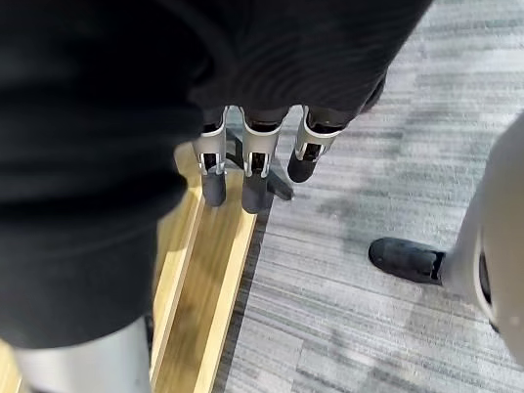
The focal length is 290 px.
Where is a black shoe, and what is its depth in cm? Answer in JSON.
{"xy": [409, 260], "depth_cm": 48.0}
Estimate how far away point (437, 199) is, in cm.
50.0
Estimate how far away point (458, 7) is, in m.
0.527
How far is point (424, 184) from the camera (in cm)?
51.2
